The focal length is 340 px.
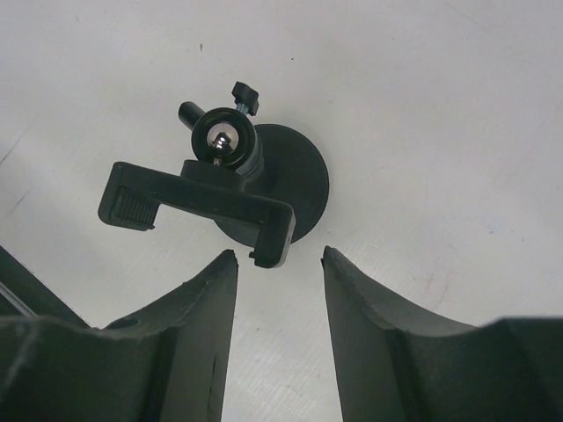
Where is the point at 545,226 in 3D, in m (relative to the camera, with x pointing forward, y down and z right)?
(0.300, 0.010, 0.232)

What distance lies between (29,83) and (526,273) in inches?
19.61

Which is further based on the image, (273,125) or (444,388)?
(273,125)

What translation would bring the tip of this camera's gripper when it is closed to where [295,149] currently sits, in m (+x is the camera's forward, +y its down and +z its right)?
(0.154, -0.076, 0.012)

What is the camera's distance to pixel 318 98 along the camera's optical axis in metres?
0.317

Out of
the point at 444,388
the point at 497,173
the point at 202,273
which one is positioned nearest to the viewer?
the point at 444,388

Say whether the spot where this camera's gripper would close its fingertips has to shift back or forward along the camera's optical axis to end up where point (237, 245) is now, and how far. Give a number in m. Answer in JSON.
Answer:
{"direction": "forward", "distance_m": 0.165}

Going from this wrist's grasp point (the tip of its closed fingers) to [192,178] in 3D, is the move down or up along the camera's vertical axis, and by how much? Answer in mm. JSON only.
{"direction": "up", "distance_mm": 32}

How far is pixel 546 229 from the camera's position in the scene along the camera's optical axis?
0.299 meters

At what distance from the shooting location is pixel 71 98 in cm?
33.0

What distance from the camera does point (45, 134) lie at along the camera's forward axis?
0.330 m

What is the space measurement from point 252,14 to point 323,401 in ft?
1.191

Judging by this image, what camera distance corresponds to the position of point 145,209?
144 mm

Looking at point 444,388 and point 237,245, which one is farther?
point 237,245

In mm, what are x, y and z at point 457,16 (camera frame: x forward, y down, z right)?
(314, -184, 162)

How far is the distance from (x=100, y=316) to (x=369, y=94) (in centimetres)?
32.4

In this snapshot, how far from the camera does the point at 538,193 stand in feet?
0.989

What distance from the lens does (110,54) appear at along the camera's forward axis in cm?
33.0

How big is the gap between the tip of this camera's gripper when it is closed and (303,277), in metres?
0.166

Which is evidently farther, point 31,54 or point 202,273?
point 31,54

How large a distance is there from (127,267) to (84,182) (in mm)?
92

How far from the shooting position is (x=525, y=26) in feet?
1.016

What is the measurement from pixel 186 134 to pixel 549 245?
0.341 m

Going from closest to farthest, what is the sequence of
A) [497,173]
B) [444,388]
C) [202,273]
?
[444,388] < [202,273] < [497,173]

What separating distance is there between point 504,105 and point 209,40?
10.98 inches

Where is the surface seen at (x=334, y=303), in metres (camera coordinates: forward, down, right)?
(0.116, 0.030, 0.018)

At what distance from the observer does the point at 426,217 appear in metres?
0.306
